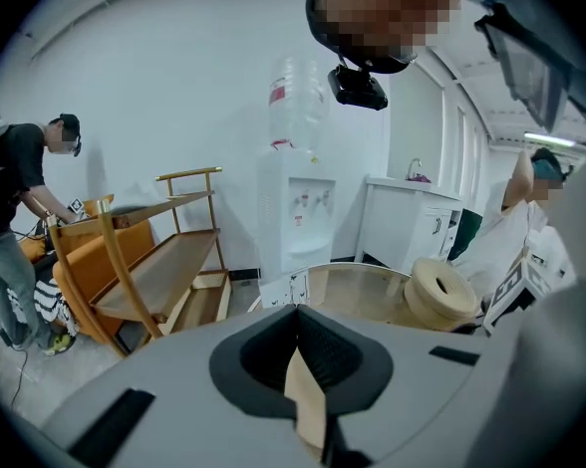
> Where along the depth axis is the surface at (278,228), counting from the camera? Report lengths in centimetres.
59.8 centimetres, roughly.
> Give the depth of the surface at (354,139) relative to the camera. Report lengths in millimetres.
963 millimetres from the camera.
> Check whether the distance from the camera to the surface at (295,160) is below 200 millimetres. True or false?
false
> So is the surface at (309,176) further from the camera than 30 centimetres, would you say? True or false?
true
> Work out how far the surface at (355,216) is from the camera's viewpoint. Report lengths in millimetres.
The depth is 1199 millimetres.
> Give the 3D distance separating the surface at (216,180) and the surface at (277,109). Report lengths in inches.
I get 22.3 inches.
